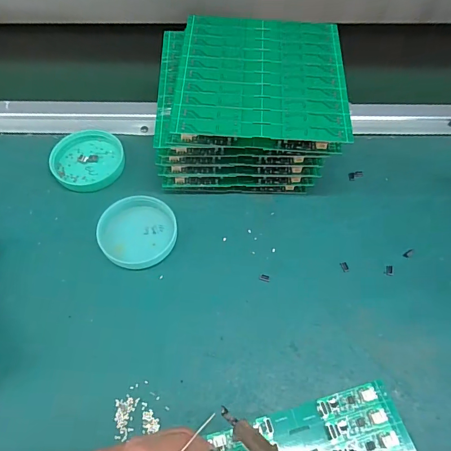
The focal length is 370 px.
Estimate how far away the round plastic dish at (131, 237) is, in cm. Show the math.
Opposite edges: (95, 232), (177, 232)
Actual size ≈ 7.0 cm
Size in the image = 177 - 95 = 82 px
Distance from the camera = focal length * actual size / size in the image = 370 * 7.0 / 82 = 31.6 cm
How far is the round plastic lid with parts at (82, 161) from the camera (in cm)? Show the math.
Opposite edges: (48, 161), (125, 161)
Actual size ≈ 7.4 cm
Size in the image = 125 - 48 = 77 px
Distance from the camera = focal length * actual size / size in the image = 370 * 7.4 / 77 = 35.6 cm
